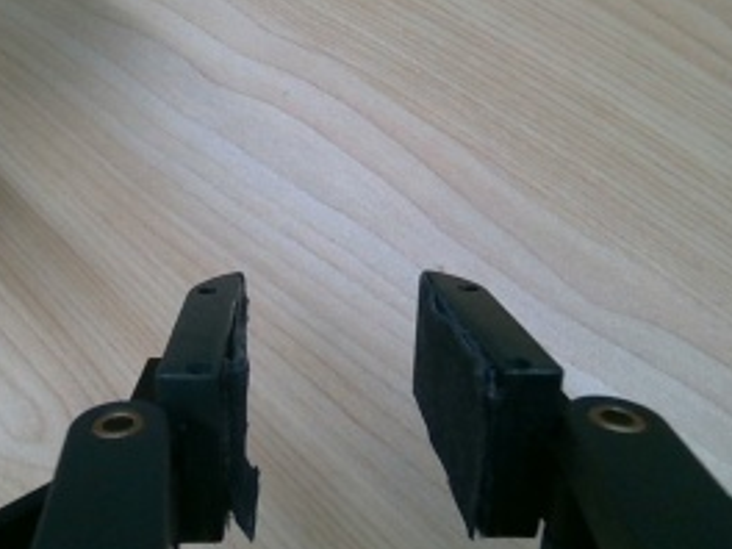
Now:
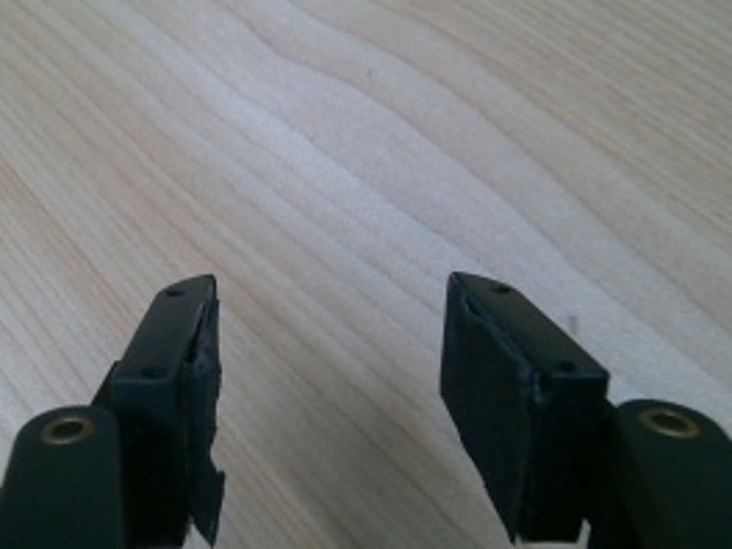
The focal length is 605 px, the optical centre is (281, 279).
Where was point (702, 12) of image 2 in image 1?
[533, 38]
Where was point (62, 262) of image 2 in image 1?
[49, 249]
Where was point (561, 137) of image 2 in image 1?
[430, 135]
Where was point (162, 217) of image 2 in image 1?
[126, 211]
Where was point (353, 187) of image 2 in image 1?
[274, 180]
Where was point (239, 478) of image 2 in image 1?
hidden
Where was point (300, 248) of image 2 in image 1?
[235, 228]
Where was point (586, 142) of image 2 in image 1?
[449, 138]
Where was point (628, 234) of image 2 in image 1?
[480, 204]
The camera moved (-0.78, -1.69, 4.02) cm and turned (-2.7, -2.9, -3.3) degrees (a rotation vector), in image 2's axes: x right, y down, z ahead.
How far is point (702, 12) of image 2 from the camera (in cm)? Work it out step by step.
Match in image 1: (533, 38)
Lens distortion: small
Without the rotation = (533, 38) rotated by (2.7, 2.9, 3.3) degrees = (590, 15)
Parallax in x = 590 - 702 = -112 px
Pixels from centre = 590 - 281 = 309 px
Depth = (focal length * move right - pixels from centre * move ahead) / parallax = (605 * (-0.78) - 309 * 4.02) / (-112) = (-471.9 - 1242.18) / (-112) = -1714.08 / (-112) = 15.3 cm
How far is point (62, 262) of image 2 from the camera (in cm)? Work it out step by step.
Match in image 1: (49, 249)
Lens distortion: small
Without the rotation = (49, 249) rotated by (2.7, 2.9, 3.3) degrees = (86, 209)
Parallax in y = 209 - 262 = -53 px
Pixels from centre = 209 - 279 = -70 px
Depth = (focal length * move down - pixels from centre * move ahead) / parallax = (605 * (-1.69) - (-70) * 4.02) / (-53) = (-1022.45 - (-281.4)) / (-53) = -741.05 / (-53) = 14.0 cm
